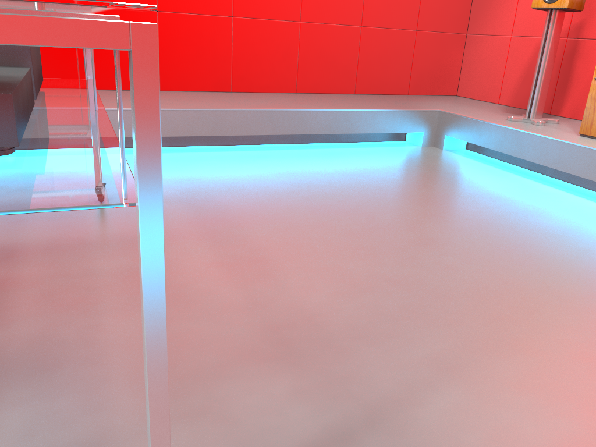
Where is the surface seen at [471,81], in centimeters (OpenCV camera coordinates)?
(143, -118, 426)

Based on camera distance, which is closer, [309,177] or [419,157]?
[309,177]

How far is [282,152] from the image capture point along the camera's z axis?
308 centimetres

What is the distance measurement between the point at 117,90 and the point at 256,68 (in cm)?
328

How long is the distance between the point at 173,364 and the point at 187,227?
0.81m

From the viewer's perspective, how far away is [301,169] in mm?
2739

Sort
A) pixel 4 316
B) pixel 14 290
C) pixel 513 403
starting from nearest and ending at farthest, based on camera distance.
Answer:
1. pixel 513 403
2. pixel 4 316
3. pixel 14 290

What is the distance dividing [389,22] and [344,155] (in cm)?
149

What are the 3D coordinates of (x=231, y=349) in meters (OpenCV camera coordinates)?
(-0.15, 0.28, 1.16)

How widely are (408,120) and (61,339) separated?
2.73 meters

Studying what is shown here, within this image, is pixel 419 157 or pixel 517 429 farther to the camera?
pixel 419 157

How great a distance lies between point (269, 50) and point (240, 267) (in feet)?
8.29

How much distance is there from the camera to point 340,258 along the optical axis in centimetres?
167

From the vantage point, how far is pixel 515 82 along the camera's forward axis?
3.84 meters

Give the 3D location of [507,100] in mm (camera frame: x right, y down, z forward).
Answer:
(1594, -933, 3932)

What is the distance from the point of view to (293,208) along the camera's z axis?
6.94ft

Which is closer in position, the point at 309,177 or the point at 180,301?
the point at 180,301

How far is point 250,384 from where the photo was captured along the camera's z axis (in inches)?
41.3

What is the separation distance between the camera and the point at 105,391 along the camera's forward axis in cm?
100

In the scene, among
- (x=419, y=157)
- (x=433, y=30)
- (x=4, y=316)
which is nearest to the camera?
(x=4, y=316)

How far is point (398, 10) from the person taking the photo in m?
3.96

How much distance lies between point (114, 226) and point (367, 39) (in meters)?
2.82

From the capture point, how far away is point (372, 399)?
3.37 ft
